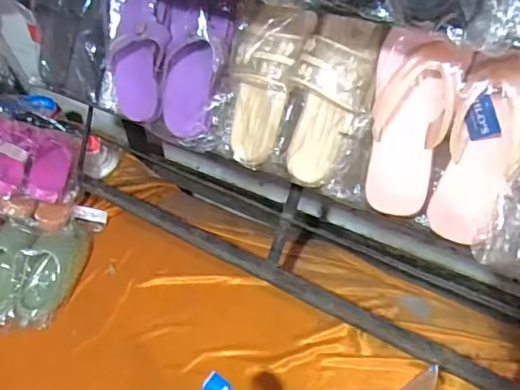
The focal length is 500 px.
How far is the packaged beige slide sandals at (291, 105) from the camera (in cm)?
64.7
